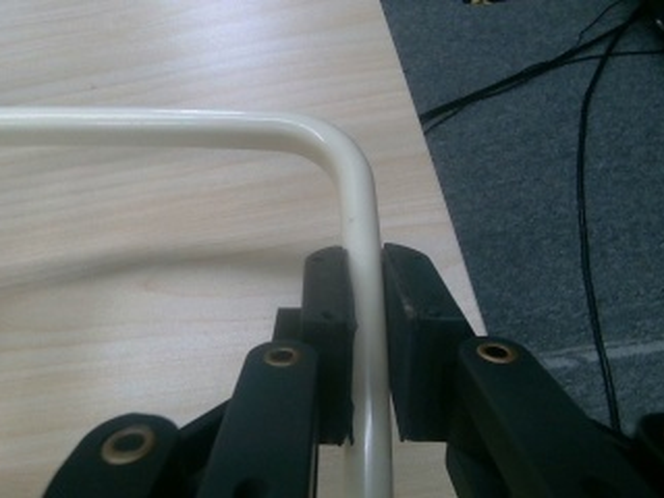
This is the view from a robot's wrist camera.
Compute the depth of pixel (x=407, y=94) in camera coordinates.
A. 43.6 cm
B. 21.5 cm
B. 21.5 cm
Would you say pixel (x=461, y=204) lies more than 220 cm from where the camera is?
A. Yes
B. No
B. No
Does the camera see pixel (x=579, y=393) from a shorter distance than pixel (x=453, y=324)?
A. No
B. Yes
A. No
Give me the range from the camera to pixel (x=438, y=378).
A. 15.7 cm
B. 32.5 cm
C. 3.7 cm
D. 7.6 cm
D. 7.6 cm
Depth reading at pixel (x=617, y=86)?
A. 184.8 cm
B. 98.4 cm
B. 98.4 cm
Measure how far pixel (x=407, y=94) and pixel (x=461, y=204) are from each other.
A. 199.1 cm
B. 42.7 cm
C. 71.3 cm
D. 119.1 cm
C. 71.3 cm
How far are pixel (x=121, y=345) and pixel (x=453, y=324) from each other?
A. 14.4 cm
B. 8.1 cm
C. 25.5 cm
A. 14.4 cm
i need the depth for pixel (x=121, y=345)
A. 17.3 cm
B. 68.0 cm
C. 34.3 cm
A. 17.3 cm
